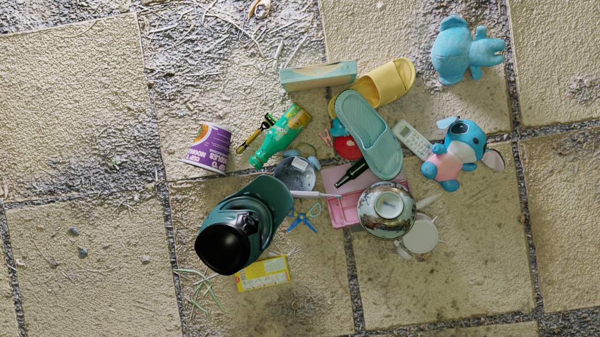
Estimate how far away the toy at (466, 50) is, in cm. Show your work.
Opposite edges: (432, 47), (505, 47)
Real size: about 19.1 cm
Size in pixels = 505 - 432 = 73 px
Focal length: about 430 px
Depth = focal length * real size / size in pixels = 430 * 19.1 / 73 = 112.5 cm
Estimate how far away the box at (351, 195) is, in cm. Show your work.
Opposite edges: (326, 202), (408, 183)
Real size: about 23.4 cm
Size in pixels = sqrt((408 - 326)^2 + (202 - 183)^2) = 84 px
Depth = focal length * real size / size in pixels = 430 * 23.4 / 84 = 119.8 cm
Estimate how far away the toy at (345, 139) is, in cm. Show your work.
Opposite edges: (332, 121), (359, 158)
Real size: about 12.7 cm
Size in pixels = sqrt((359 - 332)^2 + (158 - 121)^2) = 46 px
Depth = focal length * real size / size in pixels = 430 * 12.7 / 46 = 118.7 cm
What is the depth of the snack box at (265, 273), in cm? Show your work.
Opposite edges: (235, 280), (288, 268)
Real size: about 15.4 cm
Size in pixels = sqrt((288 - 235)^2 + (280 - 268)^2) = 54 px
Depth = focal length * real size / size in pixels = 430 * 15.4 / 54 = 122.6 cm
